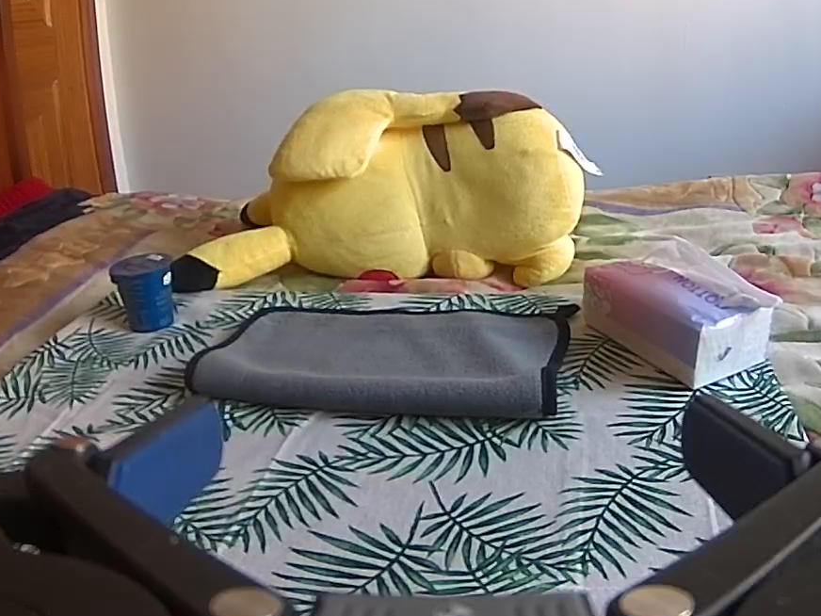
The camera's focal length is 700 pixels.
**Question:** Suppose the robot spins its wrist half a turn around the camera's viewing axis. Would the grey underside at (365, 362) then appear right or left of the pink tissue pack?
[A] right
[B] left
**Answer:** A

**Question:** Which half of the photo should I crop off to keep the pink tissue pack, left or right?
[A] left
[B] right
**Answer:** A

